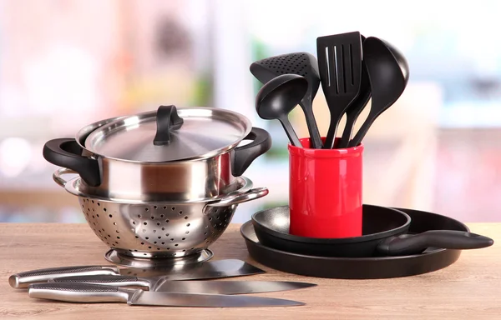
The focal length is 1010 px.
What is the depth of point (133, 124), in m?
1.37
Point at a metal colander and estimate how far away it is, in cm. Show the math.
Position in the image: (159, 220)
Edges: (87, 220), (267, 192)
Size in the image = sqrt((267 - 87)^2 + (220 - 192)^2) = 182 px
True size ≈ 23.5 cm
Distance from the camera = focal length * true size / size in the image = 1010 * 23.5 / 182 = 130.4 cm
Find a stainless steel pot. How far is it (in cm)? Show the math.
Position in the image: (162, 154)
Edges: (48, 161), (270, 146)
Size in the image = sqrt((270 - 48)^2 + (161 - 146)^2) = 223 px
True size ≈ 28.5 cm
Distance from the camera = focal length * true size / size in the image = 1010 * 28.5 / 223 = 129.1 cm
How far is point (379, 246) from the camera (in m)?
1.30
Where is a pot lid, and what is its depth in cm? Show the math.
Position in the image: (170, 134)
Edges: (85, 142), (250, 126)
Size in the image = sqrt((250 - 85)^2 + (142 - 126)^2) = 166 px
True size ≈ 21.5 cm
Distance from the camera = focal length * true size / size in the image = 1010 * 21.5 / 166 = 130.8 cm
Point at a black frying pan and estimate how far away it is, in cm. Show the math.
Position in the image: (372, 237)
Edges: (255, 232), (493, 241)
Size in the image = sqrt((493 - 255)^2 + (241 - 232)^2) = 238 px
True size ≈ 30.5 cm
Distance from the camera = focal length * true size / size in the image = 1010 * 30.5 / 238 = 129.4 cm
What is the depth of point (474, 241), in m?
1.22
